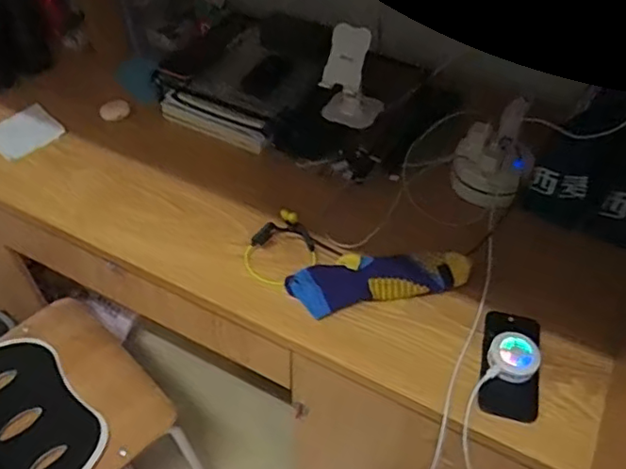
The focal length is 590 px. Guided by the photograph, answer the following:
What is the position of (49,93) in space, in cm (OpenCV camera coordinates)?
(-51.1, -27.3, 114.5)

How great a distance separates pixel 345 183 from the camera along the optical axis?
96.8cm

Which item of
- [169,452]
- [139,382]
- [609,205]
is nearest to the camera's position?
[609,205]

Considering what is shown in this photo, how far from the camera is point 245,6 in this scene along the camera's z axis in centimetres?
121.0

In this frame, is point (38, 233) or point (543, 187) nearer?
point (543, 187)

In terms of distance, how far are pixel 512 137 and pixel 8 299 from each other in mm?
1208

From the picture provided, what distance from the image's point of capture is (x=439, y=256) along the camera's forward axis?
0.813 m

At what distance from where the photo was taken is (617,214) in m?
0.849

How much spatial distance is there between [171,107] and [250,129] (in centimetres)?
15.2

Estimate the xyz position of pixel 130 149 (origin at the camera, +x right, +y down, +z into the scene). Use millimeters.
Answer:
(-313, -146, 1012)

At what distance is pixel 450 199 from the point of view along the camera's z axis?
100.2 centimetres

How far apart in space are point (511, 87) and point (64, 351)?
0.936 metres

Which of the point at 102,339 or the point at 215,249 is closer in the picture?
the point at 215,249

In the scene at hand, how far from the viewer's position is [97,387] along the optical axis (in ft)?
3.485

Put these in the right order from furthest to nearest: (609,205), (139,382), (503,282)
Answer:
(139,382) → (503,282) → (609,205)

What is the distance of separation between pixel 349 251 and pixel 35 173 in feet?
1.785

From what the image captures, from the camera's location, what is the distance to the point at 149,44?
3.886 feet

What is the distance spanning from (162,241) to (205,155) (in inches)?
6.70

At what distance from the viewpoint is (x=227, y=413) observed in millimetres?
1425

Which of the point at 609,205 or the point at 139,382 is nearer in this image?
the point at 609,205

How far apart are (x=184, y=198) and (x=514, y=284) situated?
550mm

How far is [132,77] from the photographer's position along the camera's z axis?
3.907 ft

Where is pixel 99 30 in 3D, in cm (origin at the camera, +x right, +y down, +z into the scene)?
(-40.2, -38.4, 111.2)
